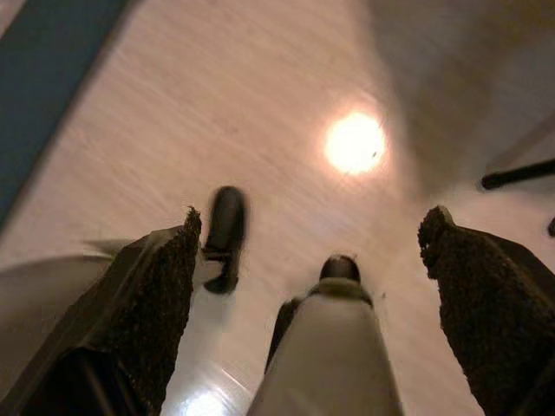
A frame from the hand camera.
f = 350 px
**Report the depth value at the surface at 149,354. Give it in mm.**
I'd say 71 mm.

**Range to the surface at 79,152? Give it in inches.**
Close to 28.9 in.

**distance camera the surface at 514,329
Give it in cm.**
Roughly 6.6 cm from the viewpoint.

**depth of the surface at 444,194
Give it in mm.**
Roughly 590 mm.

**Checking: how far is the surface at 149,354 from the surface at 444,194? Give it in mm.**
605 mm

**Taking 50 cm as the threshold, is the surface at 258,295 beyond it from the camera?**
yes

